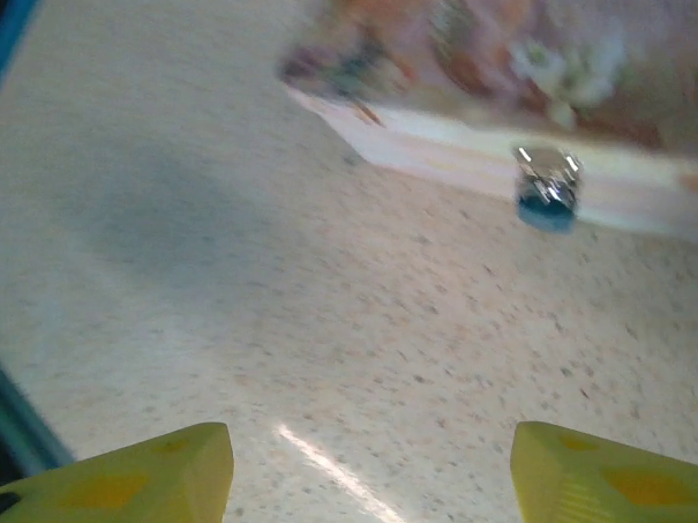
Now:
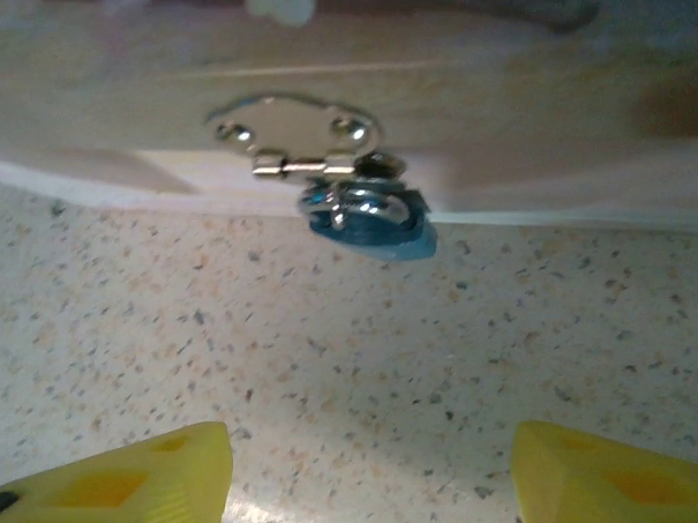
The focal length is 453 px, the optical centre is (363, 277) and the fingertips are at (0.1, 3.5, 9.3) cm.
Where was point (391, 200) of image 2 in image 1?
[567, 193]
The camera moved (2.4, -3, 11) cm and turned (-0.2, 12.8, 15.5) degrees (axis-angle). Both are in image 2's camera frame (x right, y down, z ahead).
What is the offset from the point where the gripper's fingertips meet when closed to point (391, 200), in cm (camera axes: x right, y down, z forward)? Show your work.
Match in image 1: (567, 193)
Lens distortion: too large to triangulate
Depth by eye ≈ 8.2 cm
Right of the camera = (x - centre x) * depth / focal length = (391 - 363) * 8.2 / 453 = 0.5 cm
Down from the camera = (y - centre y) * depth / focal length = (200 - 277) * 8.2 / 453 = -1.4 cm
Offset = (right, down, depth) - fingertips = (0.5, -1.4, 8.2) - (0.1, 3.5, 9.3) = (0.4, -4.9, -1.1) cm
Between the fingers? no
